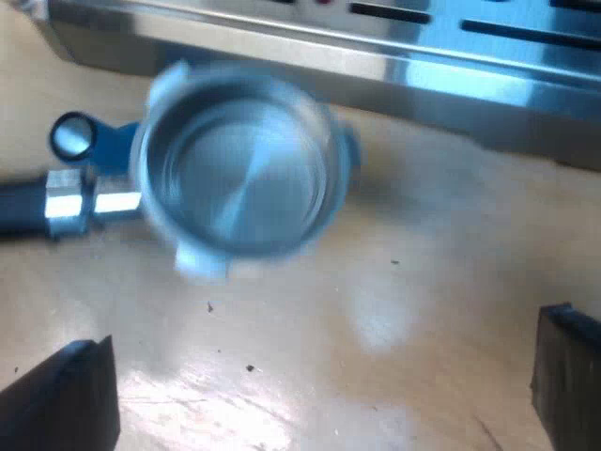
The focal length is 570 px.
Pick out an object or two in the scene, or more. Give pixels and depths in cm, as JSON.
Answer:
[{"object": "shiny steel espresso machine", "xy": [394, 70], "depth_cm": 24.9}, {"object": "brushed-metal round basket", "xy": [239, 169], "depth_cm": 18.0}]

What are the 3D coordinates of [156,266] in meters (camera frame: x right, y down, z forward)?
(-0.085, 0.017, 0.319)

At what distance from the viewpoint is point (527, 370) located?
0.903ft

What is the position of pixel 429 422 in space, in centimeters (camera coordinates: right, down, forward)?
(5.9, 9.1, 28.1)

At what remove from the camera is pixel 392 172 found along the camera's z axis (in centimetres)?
29.9

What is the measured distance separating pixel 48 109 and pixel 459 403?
283 mm

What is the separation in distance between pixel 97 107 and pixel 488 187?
22.5 centimetres

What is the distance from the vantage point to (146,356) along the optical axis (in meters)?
0.313

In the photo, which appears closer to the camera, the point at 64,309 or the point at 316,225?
the point at 316,225

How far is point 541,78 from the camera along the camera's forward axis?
23.3 cm

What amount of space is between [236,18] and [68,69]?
13.6 centimetres

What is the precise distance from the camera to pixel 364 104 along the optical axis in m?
0.282

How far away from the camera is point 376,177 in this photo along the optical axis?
300 millimetres

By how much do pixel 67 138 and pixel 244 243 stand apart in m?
0.133

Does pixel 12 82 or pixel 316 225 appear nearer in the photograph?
pixel 316 225

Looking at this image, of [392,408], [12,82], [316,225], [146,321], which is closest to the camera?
[316,225]

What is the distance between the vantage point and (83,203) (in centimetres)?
17.7

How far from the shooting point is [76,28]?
28.9 centimetres
